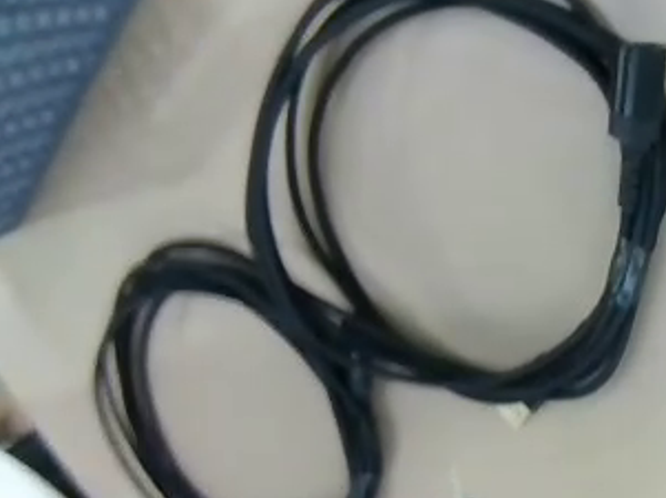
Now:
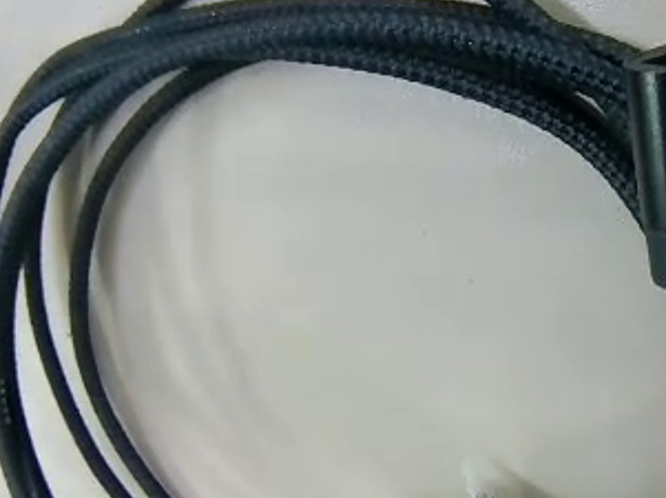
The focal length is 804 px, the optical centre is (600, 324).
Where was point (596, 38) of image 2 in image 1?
[612, 35]
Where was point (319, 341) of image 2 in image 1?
[448, 147]
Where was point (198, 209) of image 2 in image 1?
[407, 67]
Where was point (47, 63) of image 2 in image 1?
out of view
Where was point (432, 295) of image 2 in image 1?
[511, 136]
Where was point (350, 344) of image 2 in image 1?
[464, 152]
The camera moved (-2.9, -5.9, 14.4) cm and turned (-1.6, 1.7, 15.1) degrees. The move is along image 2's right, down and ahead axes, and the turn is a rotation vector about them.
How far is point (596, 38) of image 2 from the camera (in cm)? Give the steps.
In image 1: (612, 35)
Lens distortion: too large to triangulate
Depth by eye ≈ 11.1 cm
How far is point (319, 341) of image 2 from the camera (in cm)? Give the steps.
In image 1: (448, 147)
Lens distortion: too large to triangulate
Depth by eye ≈ 14.6 cm
